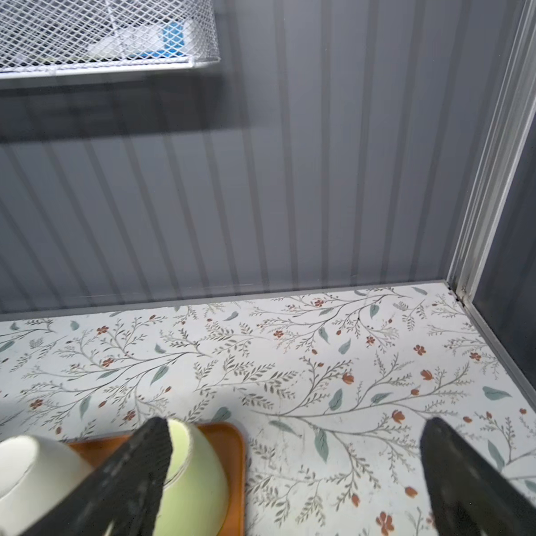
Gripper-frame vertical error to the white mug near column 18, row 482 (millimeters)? Down: 158 mm
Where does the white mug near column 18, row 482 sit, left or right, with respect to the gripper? Left
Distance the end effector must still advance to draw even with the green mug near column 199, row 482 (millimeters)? 85 mm
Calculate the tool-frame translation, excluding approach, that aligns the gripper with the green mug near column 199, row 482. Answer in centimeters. Left: 8.4 cm; down: 17.7 cm
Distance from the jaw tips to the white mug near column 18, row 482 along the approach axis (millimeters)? 72 mm
